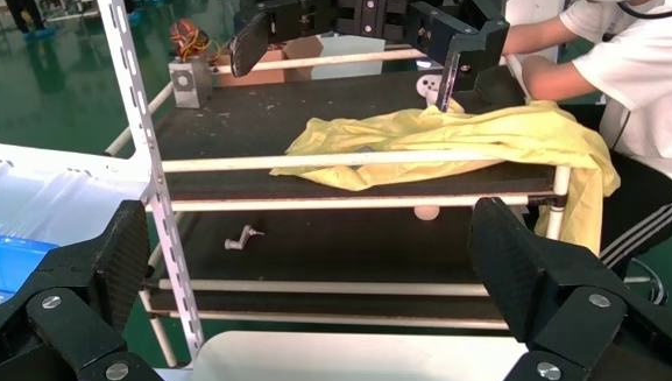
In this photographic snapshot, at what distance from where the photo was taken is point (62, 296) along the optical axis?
10.2 centimetres

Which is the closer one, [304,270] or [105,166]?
[105,166]

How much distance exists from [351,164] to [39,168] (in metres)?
0.673

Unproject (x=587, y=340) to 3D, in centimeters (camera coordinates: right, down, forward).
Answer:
(4.6, 2.8, 9.8)

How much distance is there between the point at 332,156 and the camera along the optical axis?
1.168 m

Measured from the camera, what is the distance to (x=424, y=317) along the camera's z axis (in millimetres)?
1366

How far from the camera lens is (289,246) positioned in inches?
60.53

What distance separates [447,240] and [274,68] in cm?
82.6

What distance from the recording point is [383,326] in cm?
142.7

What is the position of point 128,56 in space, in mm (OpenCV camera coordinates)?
(-253, -164, 593)

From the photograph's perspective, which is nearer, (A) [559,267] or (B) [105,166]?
(A) [559,267]

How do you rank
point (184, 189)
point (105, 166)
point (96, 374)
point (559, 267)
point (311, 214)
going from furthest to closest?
1. point (311, 214)
2. point (184, 189)
3. point (105, 166)
4. point (559, 267)
5. point (96, 374)

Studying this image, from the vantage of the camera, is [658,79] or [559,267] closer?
[559,267]

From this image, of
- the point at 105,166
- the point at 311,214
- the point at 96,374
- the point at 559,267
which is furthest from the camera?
the point at 311,214

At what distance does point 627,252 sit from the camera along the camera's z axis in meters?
1.595

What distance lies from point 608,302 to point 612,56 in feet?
4.743

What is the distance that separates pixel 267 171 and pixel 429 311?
572 millimetres

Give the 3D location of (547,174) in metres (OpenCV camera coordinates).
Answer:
(0.494, -0.039, 1.256)

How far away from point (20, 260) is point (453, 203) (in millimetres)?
883

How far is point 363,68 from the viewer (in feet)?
6.556

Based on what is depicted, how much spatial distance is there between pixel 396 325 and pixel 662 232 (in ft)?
2.715

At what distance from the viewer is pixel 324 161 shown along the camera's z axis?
116.7 centimetres

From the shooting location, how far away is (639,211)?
5.053 feet
